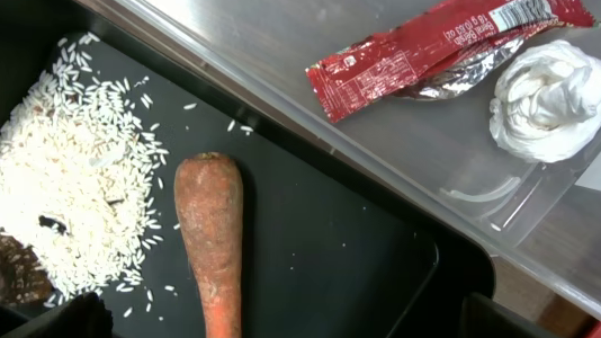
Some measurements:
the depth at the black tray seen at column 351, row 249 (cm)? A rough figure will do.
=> Looks like 21 centimeters.
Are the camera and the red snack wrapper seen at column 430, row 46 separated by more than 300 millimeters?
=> Nope.
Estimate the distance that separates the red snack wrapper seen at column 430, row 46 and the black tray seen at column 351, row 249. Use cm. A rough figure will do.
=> About 12 centimeters, straight-line.
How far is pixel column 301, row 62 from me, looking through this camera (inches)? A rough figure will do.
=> 8 inches, roughly.
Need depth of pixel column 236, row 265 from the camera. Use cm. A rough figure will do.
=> Depth: 19 centimeters.
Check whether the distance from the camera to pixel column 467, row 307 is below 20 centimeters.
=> Yep.
